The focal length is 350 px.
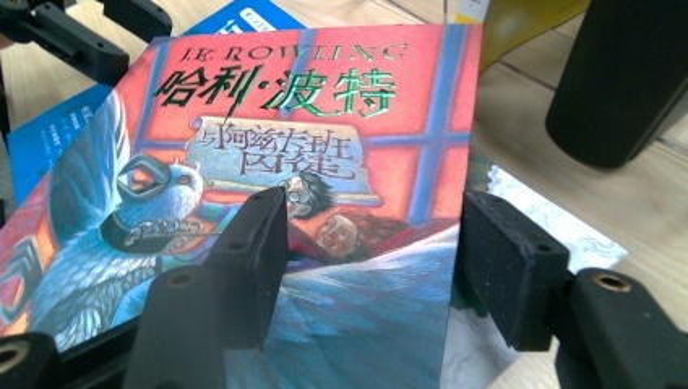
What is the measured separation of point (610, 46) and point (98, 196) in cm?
18.4

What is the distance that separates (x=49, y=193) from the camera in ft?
0.435

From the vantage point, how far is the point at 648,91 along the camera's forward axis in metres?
0.118

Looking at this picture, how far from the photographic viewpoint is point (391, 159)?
0.330ft

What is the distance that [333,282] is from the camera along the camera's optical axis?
8.5 cm

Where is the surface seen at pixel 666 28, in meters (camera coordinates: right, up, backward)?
(0.096, 0.049, -0.105)

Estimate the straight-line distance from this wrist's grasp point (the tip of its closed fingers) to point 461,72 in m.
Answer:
0.057

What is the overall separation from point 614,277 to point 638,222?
0.104 meters

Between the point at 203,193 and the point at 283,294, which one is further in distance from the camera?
the point at 203,193

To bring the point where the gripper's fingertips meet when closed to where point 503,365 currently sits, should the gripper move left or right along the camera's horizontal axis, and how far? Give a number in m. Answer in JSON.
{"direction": "right", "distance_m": 0.033}

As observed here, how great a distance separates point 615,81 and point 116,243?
17.4 cm

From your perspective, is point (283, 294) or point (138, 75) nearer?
point (283, 294)

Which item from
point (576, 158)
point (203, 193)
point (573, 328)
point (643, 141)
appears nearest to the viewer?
point (573, 328)

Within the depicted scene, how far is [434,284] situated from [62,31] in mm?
195

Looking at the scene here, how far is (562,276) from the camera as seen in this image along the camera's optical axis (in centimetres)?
6.6

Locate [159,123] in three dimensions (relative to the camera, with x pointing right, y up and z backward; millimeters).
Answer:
(-77, 29, -146)

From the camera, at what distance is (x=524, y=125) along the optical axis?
173mm

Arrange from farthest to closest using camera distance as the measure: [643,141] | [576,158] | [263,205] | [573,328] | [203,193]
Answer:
[576,158] > [643,141] > [203,193] > [263,205] > [573,328]

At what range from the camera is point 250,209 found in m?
0.082

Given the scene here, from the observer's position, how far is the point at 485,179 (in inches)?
4.55

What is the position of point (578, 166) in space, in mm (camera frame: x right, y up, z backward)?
(105, 12, -156)

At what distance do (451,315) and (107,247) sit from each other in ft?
0.338

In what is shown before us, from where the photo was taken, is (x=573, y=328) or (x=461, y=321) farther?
(x=461, y=321)

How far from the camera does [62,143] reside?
0.185 metres

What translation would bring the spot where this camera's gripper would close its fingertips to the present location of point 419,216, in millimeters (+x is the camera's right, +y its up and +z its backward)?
(10, 1, 23)

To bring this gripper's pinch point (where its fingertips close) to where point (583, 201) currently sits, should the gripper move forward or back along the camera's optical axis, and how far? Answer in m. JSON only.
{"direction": "forward", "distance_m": 0.035}
